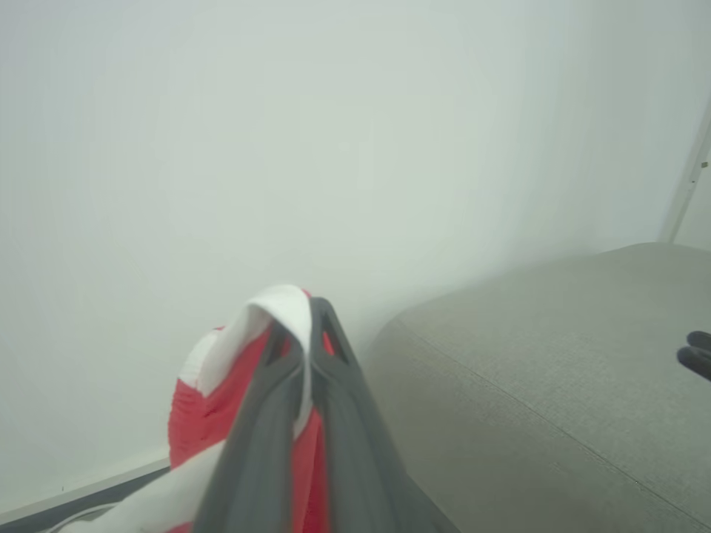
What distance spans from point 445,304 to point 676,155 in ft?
4.400

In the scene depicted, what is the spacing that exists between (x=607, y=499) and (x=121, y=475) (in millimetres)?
694

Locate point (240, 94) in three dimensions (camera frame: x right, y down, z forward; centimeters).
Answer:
(-15.6, -23.6, 48.4)

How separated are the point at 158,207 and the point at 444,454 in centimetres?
52.5

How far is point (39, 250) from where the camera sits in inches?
15.83

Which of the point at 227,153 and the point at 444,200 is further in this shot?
the point at 444,200

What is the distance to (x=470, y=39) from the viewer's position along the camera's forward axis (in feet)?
2.180

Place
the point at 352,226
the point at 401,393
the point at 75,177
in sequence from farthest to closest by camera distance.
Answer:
the point at 352,226
the point at 401,393
the point at 75,177

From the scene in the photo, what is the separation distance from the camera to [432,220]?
79.1 cm

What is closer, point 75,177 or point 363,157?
point 75,177

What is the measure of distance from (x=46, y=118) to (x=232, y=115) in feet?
0.723

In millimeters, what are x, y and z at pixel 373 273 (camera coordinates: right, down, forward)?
(37, 14, 752)

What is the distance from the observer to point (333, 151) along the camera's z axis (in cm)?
59.7

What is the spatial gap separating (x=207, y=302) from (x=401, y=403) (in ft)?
1.152

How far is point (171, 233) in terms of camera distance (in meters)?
0.491

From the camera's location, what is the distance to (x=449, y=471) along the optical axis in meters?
0.502

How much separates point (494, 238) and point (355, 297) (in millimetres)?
419

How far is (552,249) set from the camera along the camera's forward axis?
115.4 cm

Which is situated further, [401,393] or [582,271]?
[582,271]

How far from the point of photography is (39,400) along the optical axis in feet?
1.498

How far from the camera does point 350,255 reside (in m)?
0.700

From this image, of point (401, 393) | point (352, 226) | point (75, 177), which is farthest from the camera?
point (352, 226)

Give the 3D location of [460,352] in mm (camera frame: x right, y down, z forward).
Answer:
(149, 123, 531)
